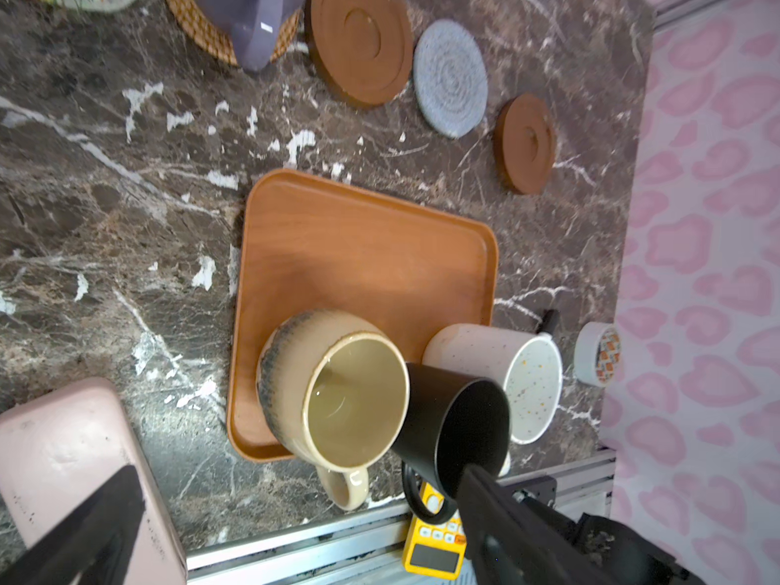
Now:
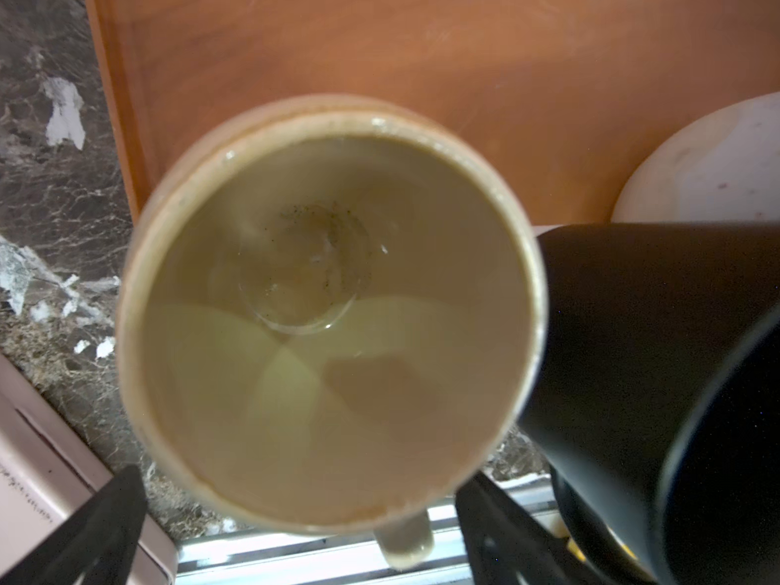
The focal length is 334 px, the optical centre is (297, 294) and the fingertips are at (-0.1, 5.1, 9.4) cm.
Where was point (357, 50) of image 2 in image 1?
[336, 274]
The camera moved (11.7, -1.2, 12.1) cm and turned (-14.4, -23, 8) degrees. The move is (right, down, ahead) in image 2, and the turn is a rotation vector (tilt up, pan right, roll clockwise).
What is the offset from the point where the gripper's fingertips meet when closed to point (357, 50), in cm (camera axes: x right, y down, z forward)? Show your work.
Match in image 1: (336, 274)
Lens distortion: small
Without the rotation = (336, 274) rotated by (14.4, 23, -8) degrees = (483, 159)
Parallax in x = 483 - 357 = 126 px
Pixels from centre = 483 - 297 = 186 px
Depth = (focal length * move right - pixels from centre * move ahead) / parallax = (334 * 11.7 - 186 * 12.1) / 126 = (3907.8 - 2250.6) / 126 = 1657.2 / 126 = 13.2 cm
Right of the camera: about 2.4 cm
Down from the camera: about -9.1 cm
From the fingertips = (right, down, depth) - fingertips = (2.4, -9.1, 13.2) - (-0.1, 5.1, 9.4) = (2.5, -14.2, 3.8) cm
Would closing now pinch that exact spot? no
